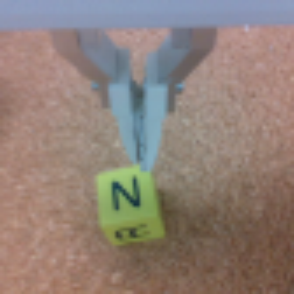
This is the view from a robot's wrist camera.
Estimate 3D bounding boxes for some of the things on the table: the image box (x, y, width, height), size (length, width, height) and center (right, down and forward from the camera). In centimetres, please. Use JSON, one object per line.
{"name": "yellow letter cube", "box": [98, 164, 66, 81], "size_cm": [3.4, 3.4, 3.5], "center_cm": [-0.9, 3.6, 22.2]}

